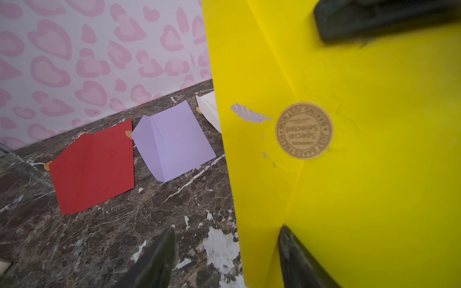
Seen from the wrist camera, if a straight sideways move brings the gripper against the yellow envelope at (x=367, y=202), which side of the yellow envelope at (x=367, y=202), left or right, gets touched?
Left
Stitching this image onto the left end of a panorama, would the yellow envelope at (x=367, y=202) sit nearer the stitch line than the far edge?
Yes
